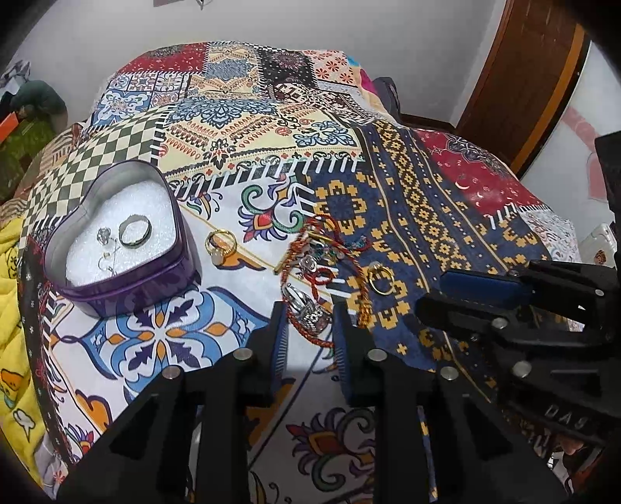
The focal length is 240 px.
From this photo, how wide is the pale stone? About 2.0 centimetres
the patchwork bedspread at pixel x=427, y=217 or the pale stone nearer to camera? The pale stone
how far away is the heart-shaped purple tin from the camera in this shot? About 10.4 centimetres
